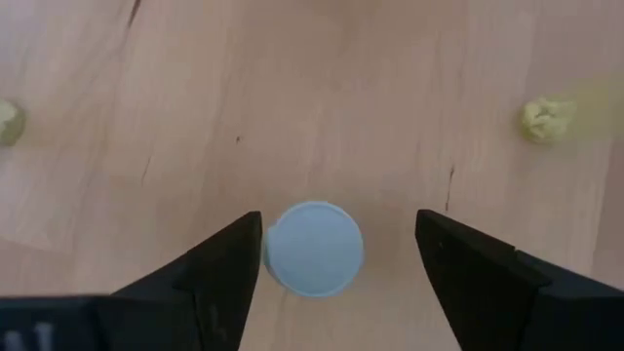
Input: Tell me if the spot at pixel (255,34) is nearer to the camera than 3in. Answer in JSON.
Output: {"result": false}
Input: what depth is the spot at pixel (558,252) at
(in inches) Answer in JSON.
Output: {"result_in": 5.7}
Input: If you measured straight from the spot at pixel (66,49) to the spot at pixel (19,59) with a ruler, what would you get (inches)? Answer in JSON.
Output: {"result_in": 0.8}
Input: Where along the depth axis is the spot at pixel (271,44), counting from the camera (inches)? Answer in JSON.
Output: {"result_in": 5.8}
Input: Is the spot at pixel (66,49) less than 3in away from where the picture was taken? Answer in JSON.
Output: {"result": false}
